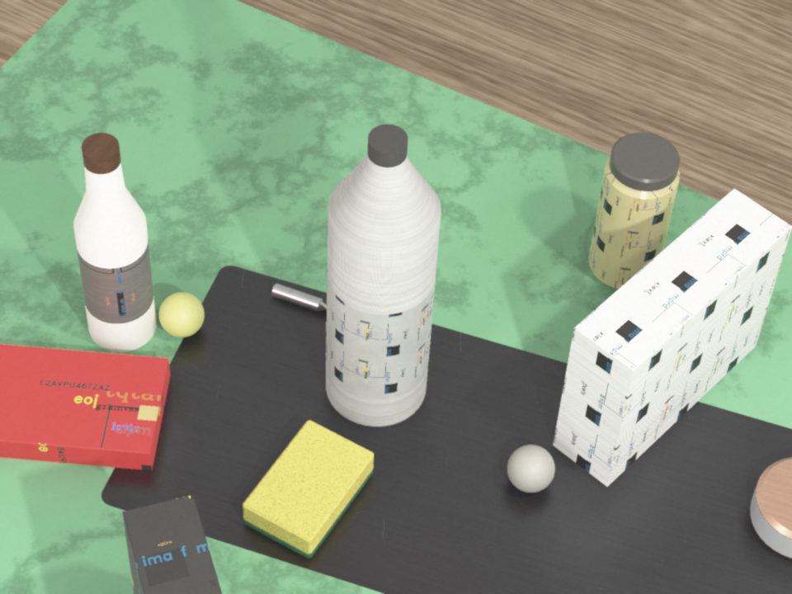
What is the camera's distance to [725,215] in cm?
155.7

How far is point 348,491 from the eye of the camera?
1.538 m

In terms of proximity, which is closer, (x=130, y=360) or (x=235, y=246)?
(x=130, y=360)

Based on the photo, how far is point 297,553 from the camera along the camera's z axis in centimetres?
152.8

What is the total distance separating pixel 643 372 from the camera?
57.98 inches

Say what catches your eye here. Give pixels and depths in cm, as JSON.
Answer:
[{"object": "bottle", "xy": [113, 252], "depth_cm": 154.6}, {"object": "jar", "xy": [634, 206], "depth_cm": 162.3}]

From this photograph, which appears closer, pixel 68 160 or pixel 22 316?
pixel 22 316

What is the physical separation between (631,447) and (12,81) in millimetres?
730

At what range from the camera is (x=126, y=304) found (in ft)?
5.254

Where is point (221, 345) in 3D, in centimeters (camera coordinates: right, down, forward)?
(-15.5, 4.3, 165.9)

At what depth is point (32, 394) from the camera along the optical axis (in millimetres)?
1585

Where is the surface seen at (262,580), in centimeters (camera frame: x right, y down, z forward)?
(-10.8, 22.9, 151.1)

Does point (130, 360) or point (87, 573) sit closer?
point (87, 573)

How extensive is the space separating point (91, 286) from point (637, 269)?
0.486 meters

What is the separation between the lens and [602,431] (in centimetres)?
153.5

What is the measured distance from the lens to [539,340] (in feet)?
5.500

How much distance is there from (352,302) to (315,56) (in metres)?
0.478

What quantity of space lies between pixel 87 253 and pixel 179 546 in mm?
309
